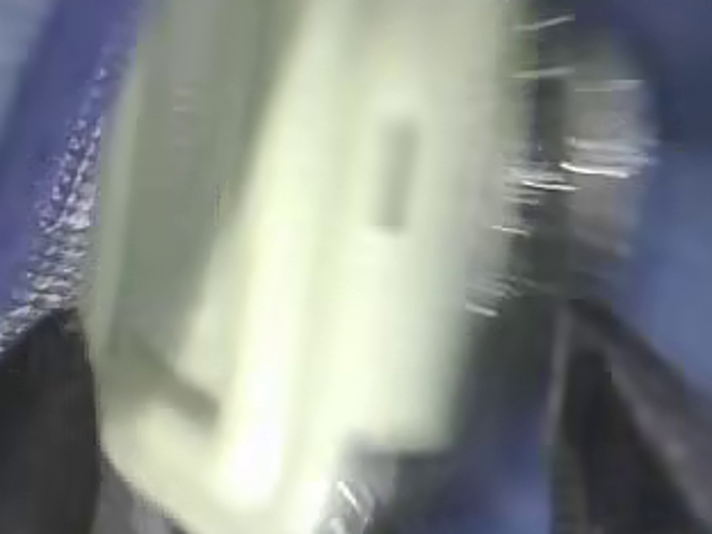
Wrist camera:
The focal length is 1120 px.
Q: What's the distance from my viewpoint to point (651, 434)? No need to be exact.
A: 9 cm
Q: Tell me the distance from the camera to point (640, 409). No need to be exact.
A: 10 cm
Q: From this vantage point, how far off is point (683, 494)? No need to be exact.
A: 8 cm
